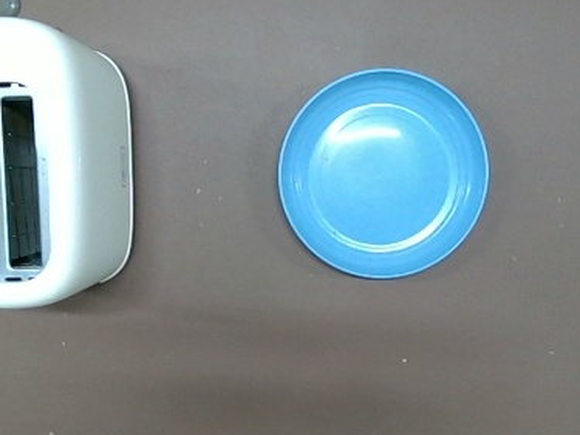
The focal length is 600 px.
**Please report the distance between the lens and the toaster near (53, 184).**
Somewhere near 17.2in.

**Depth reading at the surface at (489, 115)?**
Approximately 23.4in.

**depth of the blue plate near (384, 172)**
Around 23.2in.

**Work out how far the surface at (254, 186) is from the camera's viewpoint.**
It's about 23.6in away.

